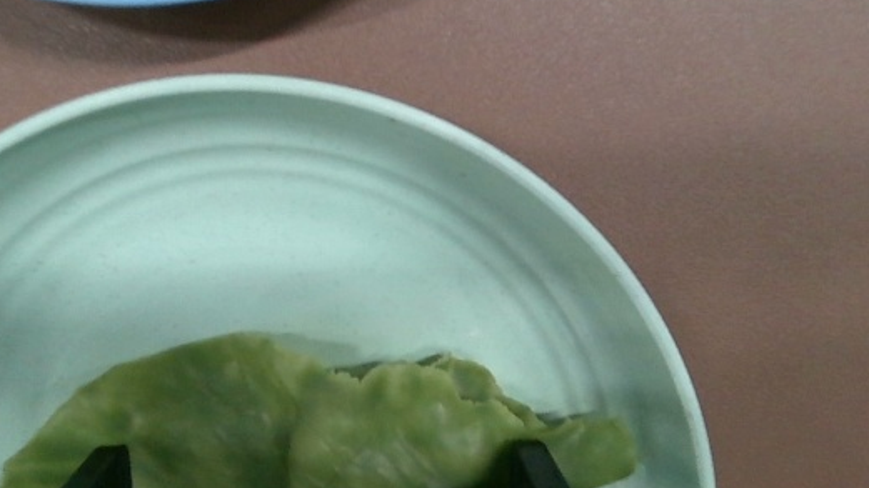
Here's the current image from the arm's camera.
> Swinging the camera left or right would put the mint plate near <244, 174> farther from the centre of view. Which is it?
Right
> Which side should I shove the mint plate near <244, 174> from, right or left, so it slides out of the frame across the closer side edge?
Right
